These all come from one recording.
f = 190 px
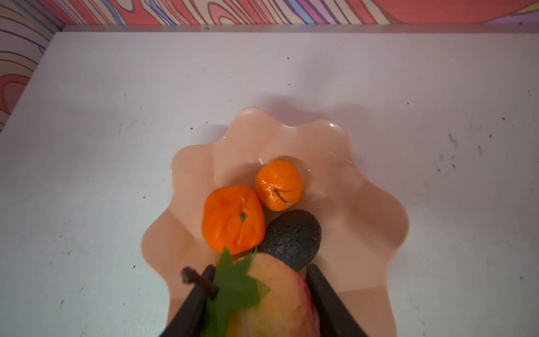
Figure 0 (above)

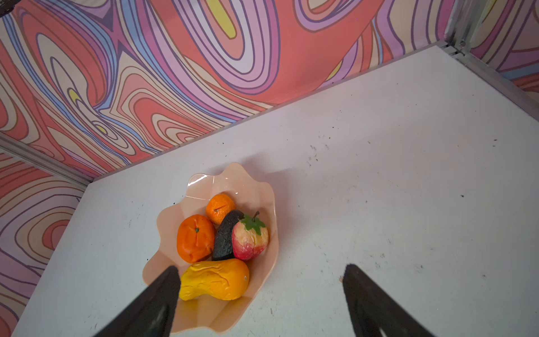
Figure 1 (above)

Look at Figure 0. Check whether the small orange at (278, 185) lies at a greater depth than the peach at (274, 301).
Yes.

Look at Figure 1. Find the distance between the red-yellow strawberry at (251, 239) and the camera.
0.273 meters.

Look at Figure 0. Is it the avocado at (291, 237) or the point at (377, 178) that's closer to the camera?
The avocado at (291, 237).

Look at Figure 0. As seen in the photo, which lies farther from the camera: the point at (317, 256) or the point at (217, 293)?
The point at (317, 256).

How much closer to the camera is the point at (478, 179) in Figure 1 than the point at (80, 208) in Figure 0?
0.054 meters.

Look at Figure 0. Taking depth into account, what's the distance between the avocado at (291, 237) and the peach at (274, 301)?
0.122 meters.

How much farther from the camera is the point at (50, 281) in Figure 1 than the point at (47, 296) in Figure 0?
0.228 meters.

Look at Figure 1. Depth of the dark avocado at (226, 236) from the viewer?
0.309 meters.

